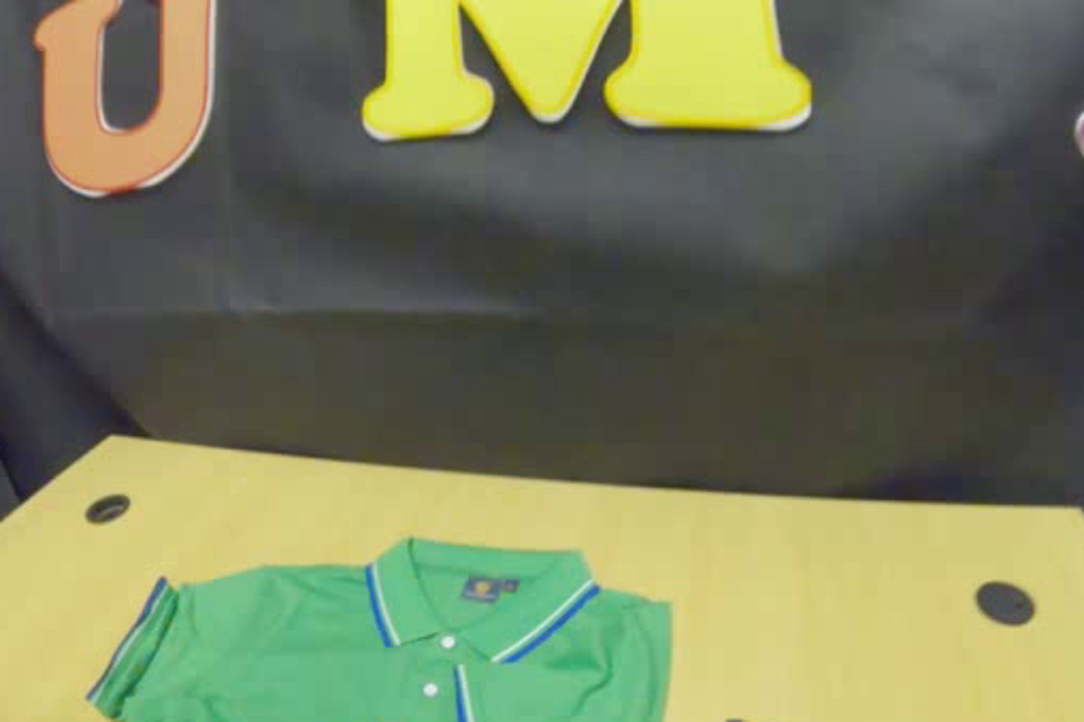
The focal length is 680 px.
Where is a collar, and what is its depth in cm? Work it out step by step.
Position in the image: (548, 571)
Edge pixels: (367, 593), (575, 611)
Span in the image = √((575 − 367)² + (611 − 593)²) = 209 px
Real span ≈ 15.7 cm
Distance = focal length × real span / span in the image = 680 × 15.7 / 209 = 51.1 cm
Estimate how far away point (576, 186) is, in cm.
49.2
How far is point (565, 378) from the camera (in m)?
0.581
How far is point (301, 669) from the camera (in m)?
0.427
